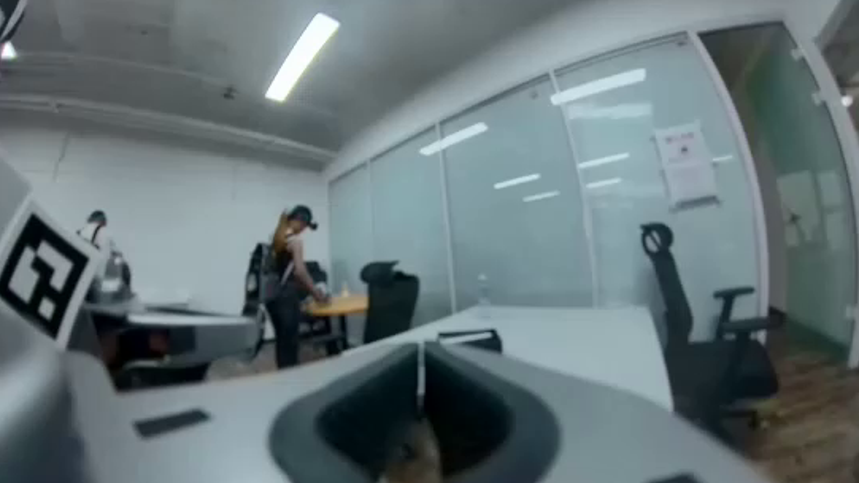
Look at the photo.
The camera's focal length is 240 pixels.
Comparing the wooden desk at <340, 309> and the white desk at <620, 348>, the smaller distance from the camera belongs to the white desk.
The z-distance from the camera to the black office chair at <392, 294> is 55.6 inches.
